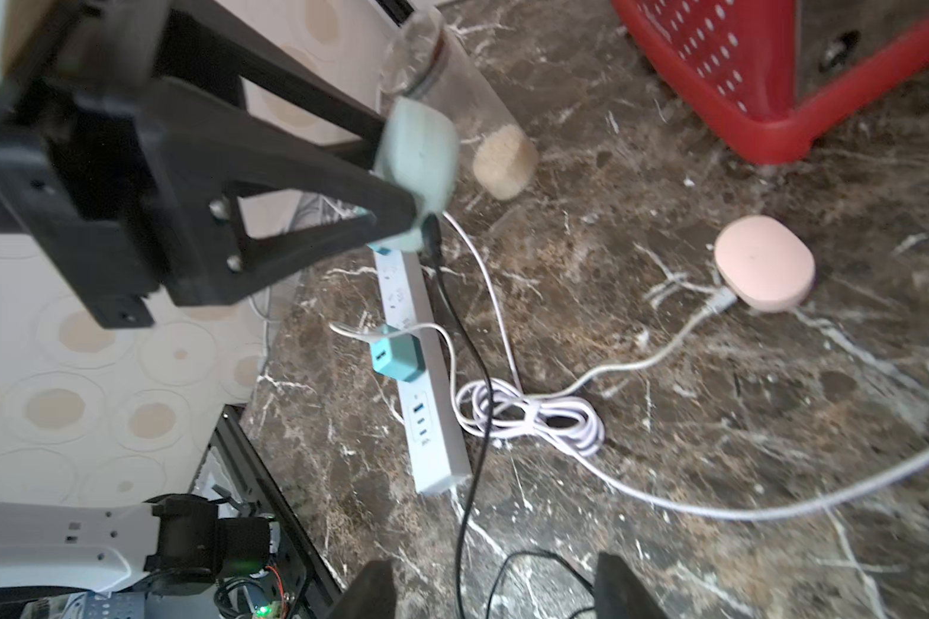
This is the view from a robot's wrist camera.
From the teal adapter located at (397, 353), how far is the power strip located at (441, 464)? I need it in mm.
101mm

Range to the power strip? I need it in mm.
345mm

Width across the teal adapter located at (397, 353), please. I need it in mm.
46mm

